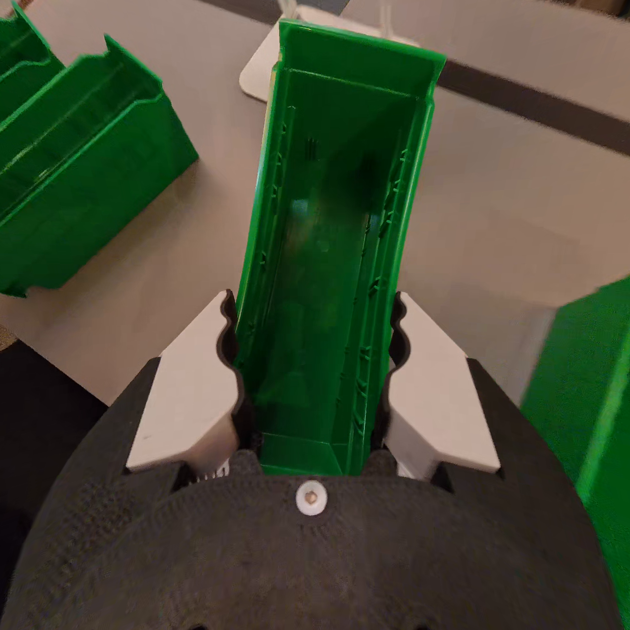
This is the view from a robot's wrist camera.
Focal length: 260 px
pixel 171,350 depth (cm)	9
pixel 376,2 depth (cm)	39
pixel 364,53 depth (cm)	17
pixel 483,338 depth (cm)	29
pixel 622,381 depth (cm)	18
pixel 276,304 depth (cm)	23
